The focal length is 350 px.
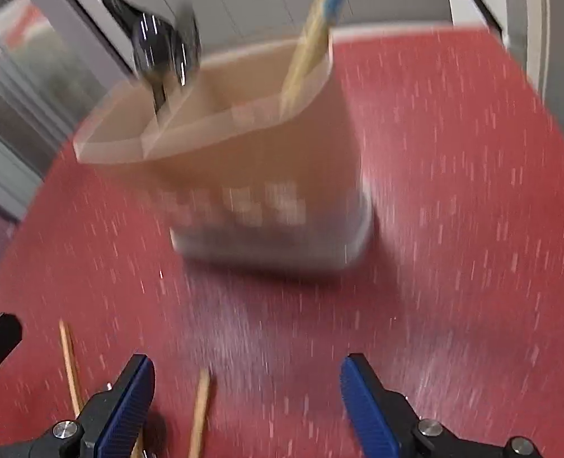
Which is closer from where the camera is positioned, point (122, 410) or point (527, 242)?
point (122, 410)

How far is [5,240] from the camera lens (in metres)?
1.136

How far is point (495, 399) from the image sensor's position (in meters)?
0.142

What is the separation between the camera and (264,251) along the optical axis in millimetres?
222

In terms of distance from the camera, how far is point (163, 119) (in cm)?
17.7

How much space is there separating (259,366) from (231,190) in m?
0.108

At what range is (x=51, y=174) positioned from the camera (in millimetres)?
526

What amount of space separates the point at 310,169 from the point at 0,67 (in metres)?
0.851

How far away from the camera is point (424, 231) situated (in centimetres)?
21.7

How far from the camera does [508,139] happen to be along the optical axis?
0.235 metres

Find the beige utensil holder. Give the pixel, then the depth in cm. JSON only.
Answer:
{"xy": [255, 171], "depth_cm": 15.5}

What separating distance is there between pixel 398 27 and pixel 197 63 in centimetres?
178.1

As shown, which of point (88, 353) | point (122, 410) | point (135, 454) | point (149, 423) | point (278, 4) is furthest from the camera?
point (278, 4)

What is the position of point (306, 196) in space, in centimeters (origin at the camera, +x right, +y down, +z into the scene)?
(1.2, -1.6, 16.6)

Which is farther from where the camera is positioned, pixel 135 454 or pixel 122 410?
pixel 135 454

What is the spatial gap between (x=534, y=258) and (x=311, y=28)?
0.185m

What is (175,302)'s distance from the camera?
25.3 centimetres

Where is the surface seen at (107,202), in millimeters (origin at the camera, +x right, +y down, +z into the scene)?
(-209, -37, 378)
